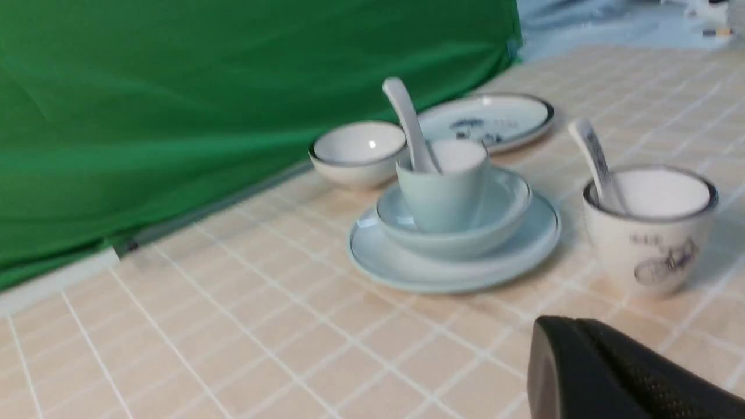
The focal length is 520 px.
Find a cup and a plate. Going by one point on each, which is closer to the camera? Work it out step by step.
Cup: pixel (648, 240), depth ≈ 31.6 cm
Plate: pixel (412, 272), depth ≈ 42.2 cm
Compare the depths: 31.6 < 42.2
Closer: cup
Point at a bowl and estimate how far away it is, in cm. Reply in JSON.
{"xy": [355, 152], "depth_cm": 61.6}
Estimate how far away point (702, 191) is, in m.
0.335
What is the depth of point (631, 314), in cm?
35.0
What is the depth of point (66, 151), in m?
0.547
